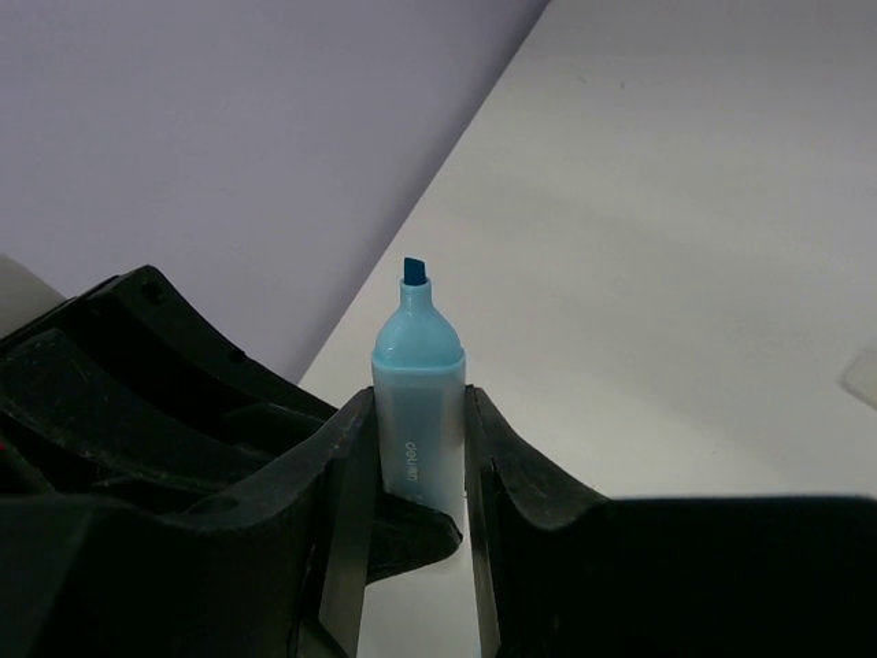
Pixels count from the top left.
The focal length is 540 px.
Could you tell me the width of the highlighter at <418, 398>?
23 millimetres
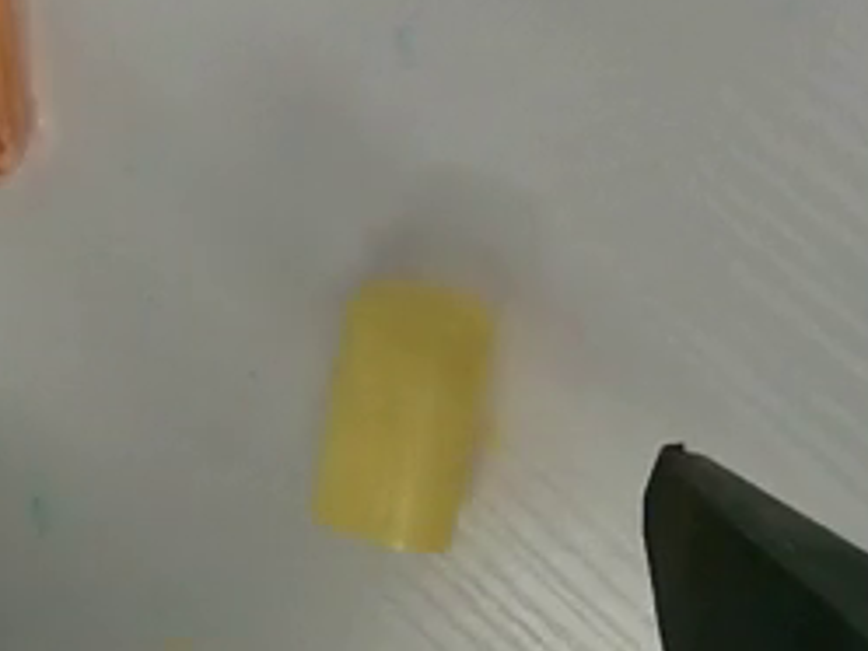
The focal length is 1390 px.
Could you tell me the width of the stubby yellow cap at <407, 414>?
25 millimetres
